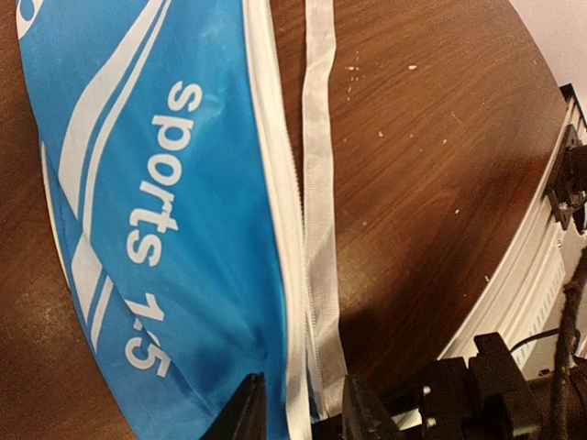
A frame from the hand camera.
Query: The white strap located at x=319, y=183: less than 40 cm from camera? Return JSON.
Result: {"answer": true}
Query: what is distance of the racket bag located at x=165, y=183 to the camera
(in cm) No need to be exact. Return JSON.
Result: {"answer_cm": 12}
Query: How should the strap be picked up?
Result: Pinch it across its narrow width.
Query: The white strap located at x=319, y=183 and the racket bag located at x=165, y=183: distance? (in cm) No need to be exact. Return JSON.
Result: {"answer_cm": 9}
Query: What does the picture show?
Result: A blue bag or cover with white lettering and a white strap lies on a dark brown wooden surface, with black gripper parts at the bottom edge.
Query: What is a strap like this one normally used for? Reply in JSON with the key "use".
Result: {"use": "carrying a bag by hand or over the shoulder"}
